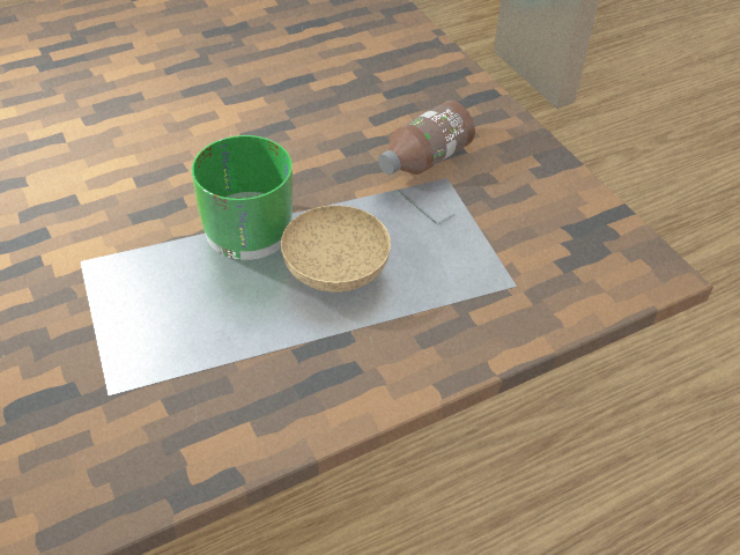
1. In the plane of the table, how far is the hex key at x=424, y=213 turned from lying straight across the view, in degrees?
51
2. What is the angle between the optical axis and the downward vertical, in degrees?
43
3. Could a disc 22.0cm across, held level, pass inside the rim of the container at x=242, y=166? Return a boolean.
False
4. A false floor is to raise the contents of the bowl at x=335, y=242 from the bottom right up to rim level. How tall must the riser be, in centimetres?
3.8
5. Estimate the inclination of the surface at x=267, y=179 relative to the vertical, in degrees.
4
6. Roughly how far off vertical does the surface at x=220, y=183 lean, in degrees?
4
